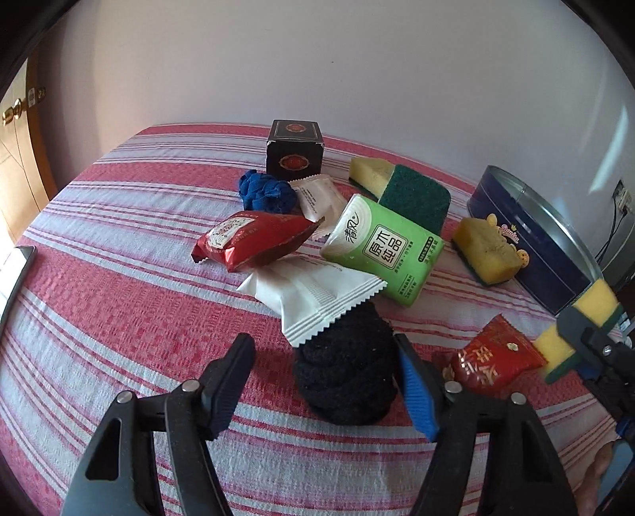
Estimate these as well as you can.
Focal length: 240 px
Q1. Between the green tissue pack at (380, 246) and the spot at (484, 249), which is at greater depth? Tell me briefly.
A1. The spot at (484, 249) is more distant.

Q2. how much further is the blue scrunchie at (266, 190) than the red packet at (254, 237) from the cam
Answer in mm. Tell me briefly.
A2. Roughly 73 mm farther from the camera.

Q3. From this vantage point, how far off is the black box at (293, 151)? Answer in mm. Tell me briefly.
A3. About 212 mm.

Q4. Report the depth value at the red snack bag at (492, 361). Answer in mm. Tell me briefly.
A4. It's about 95 mm away.

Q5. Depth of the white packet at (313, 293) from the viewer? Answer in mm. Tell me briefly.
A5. Roughly 103 mm.

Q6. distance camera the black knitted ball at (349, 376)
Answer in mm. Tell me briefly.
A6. That's 90 mm.

